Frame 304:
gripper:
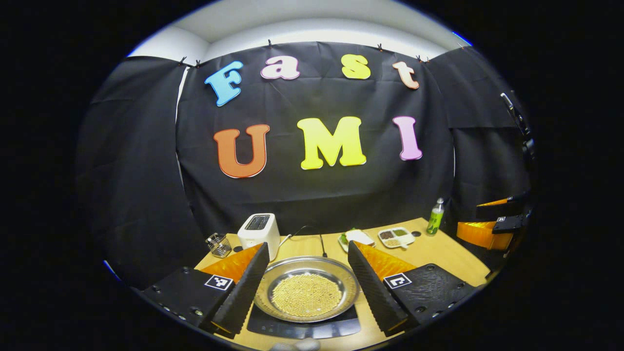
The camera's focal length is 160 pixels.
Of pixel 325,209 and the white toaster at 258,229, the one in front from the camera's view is the white toaster at 258,229.
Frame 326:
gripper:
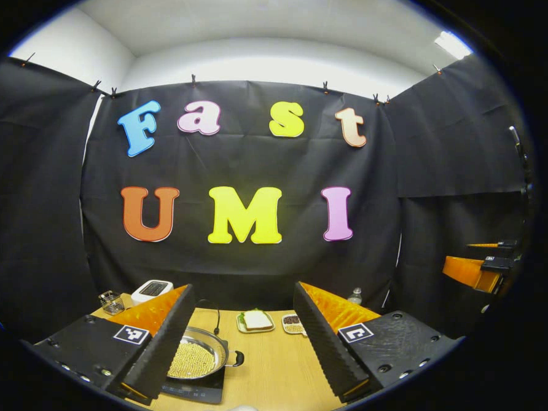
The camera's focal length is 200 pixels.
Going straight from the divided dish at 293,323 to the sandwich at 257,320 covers 0.157 m.
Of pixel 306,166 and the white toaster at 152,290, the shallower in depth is the white toaster at 152,290.
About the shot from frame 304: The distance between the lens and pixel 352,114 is 0.776 m.
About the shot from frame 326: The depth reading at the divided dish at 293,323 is 0.702 m.
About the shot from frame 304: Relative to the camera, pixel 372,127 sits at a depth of 0.784 m.
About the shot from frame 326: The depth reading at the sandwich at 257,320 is 0.688 m.
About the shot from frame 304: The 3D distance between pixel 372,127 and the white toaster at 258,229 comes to 0.811 m.
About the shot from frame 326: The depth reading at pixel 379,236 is 1.011 m.
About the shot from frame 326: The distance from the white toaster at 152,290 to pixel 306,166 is 0.969 m.
